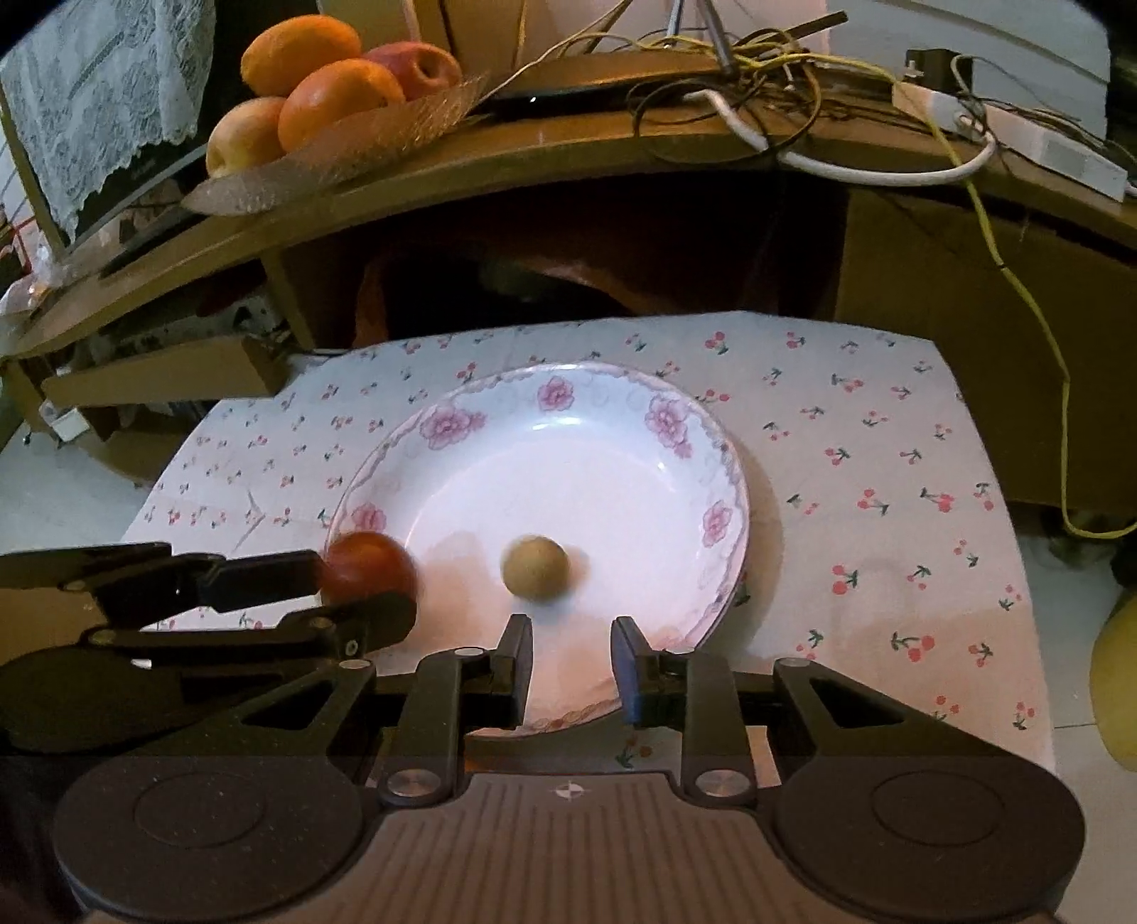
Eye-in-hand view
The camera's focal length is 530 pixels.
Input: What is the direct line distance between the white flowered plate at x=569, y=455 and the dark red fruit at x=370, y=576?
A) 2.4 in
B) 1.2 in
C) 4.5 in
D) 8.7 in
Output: C
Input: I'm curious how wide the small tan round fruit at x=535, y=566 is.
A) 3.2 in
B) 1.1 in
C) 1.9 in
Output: B
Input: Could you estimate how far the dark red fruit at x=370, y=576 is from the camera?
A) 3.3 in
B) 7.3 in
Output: B
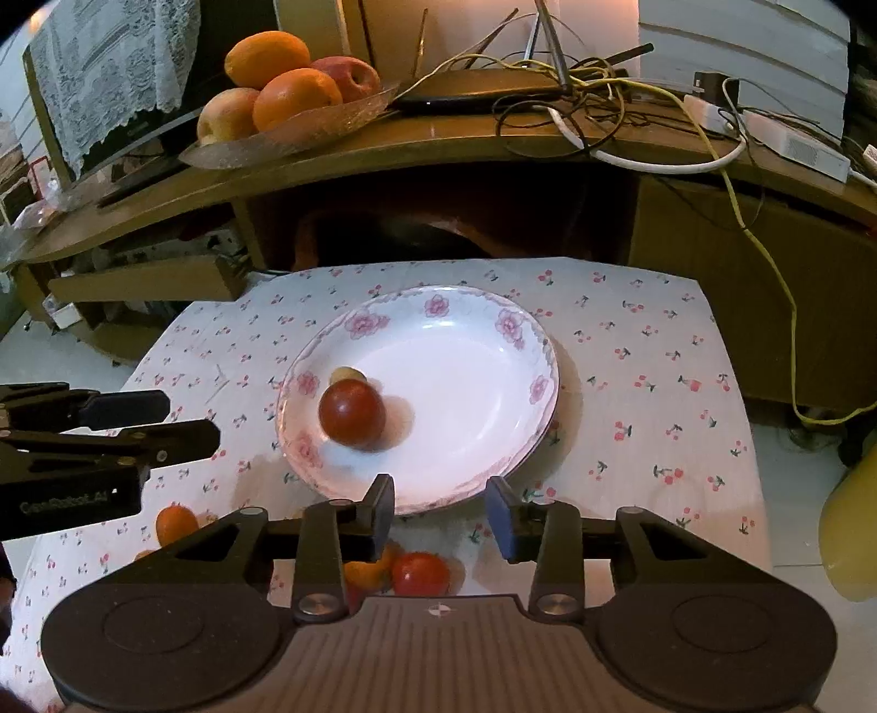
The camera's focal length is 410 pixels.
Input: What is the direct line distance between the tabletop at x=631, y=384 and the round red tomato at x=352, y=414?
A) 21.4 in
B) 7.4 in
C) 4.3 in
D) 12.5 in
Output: B
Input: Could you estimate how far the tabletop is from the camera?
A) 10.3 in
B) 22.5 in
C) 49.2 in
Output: A
